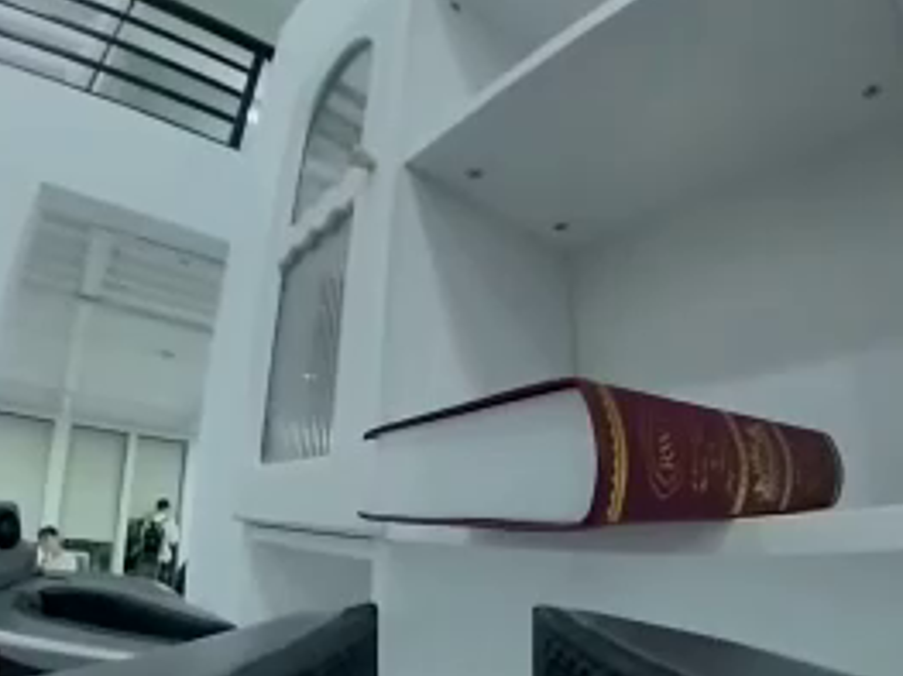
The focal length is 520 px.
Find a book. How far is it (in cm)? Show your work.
Pixel: (554, 458)
Edges: (602, 386), (602, 523)
Size in pixels = 523 - 386 = 137 px
Physical size: about 4.1 cm
Depth = focal length * physical size / size in pixels = 520 * 4.1 / 137 = 15.6 cm
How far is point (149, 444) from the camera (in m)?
5.267
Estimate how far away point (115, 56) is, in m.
2.102
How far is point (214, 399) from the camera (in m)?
1.669
